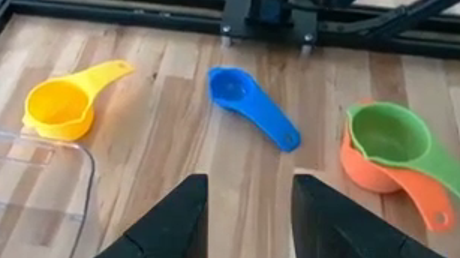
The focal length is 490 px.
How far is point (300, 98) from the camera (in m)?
0.59
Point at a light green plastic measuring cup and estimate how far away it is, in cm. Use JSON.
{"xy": [393, 138], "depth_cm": 51.8}
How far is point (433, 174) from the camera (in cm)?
45.2
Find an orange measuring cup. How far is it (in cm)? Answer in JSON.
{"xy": [382, 179], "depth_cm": 47.8}
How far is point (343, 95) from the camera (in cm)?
59.8
